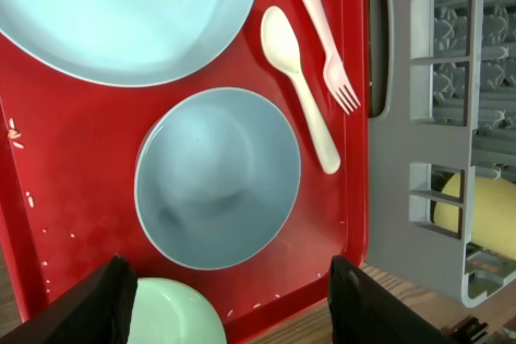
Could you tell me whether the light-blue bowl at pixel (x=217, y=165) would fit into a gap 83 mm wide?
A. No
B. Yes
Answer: A. No
